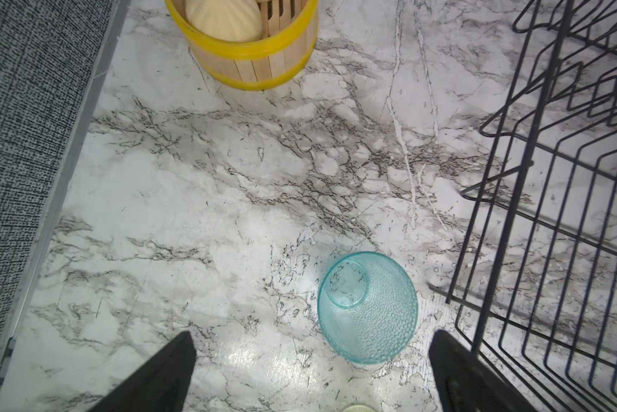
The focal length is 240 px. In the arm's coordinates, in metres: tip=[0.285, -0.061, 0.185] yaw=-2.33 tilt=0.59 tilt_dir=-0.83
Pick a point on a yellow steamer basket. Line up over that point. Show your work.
Yellow steamer basket: pixel (251, 66)
Where the gripper would land: (300, 277)
Error right in the picture ≈ -0.053 m
Error up in the picture ≈ 0.213 m
Picture right, in the arm's axes = (cos(yaw), sin(yaw)) = (cos(-2.33), sin(-2.33)) = (-0.688, -0.725)
Picture up, in the arm's axes = (-sin(yaw), cos(yaw)) = (0.725, -0.688)
Move = error right · picture right + error up · picture up = -0.053 · (-0.688, -0.725) + 0.213 · (0.725, -0.688) = (0.191, -0.108) m
Target = tip + move = (0.285, -0.061) + (0.191, -0.108) = (0.476, -0.169) m
Distance to move = √(0.191² + (-0.108)²) = 0.219 m
Lined up already (within 0.02 m)? 0.219 ≥ 0.02, so no
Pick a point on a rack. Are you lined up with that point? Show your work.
Rack: pixel (542, 287)
Where the gripper would land: (300, 277)
Error right in the picture ≈ 0.289 m
Error up in the picture ≈ -0.014 m
Picture right, in the arm's axes = (cos(yaw), sin(yaw)) = (cos(-2.33), sin(-2.33)) = (-0.688, -0.725)
Picture up, in the arm's axes = (-sin(yaw), cos(yaw)) = (0.725, -0.688)
Move = error right · picture right + error up · picture up = 0.289 · (-0.688, -0.725) + (-0.014) · (0.725, -0.688) = (-0.209, -0.200) m
Target = tip + move = (0.285, -0.061) + (-0.209, -0.200) = (0.076, -0.261) m
Distance to move = √((-0.209)² + (-0.200)²) = 0.289 m
Lined up (within 0.02 m)? 0.289 ≥ 0.02, so no
